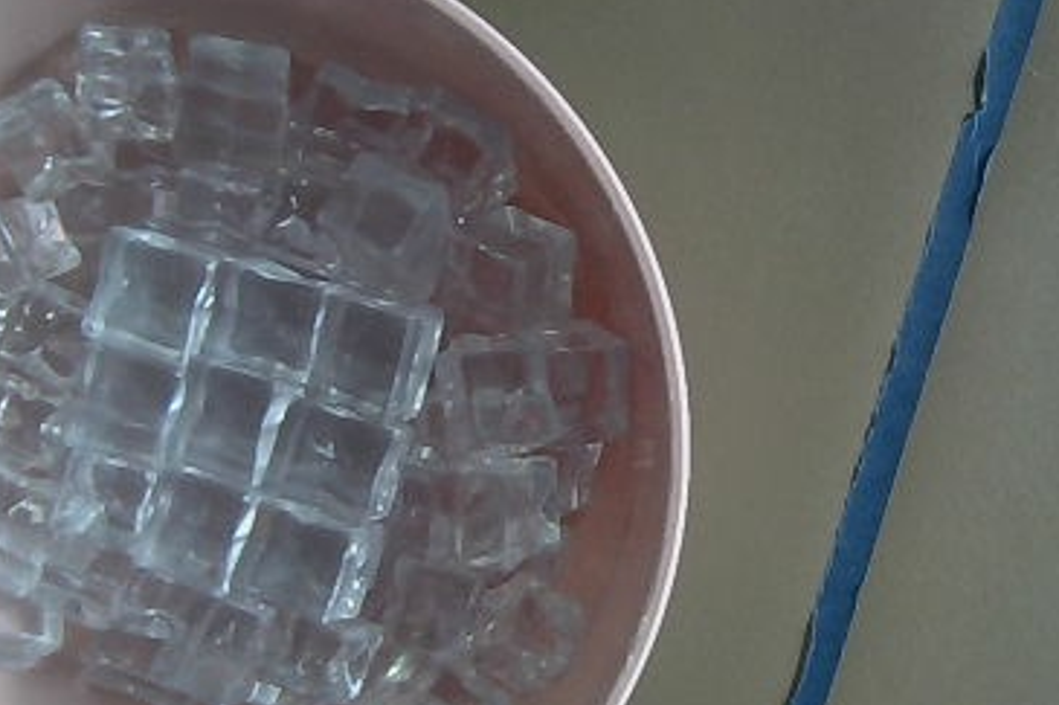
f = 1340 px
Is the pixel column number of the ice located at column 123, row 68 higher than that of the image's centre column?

no

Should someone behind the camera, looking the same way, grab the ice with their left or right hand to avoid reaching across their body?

left

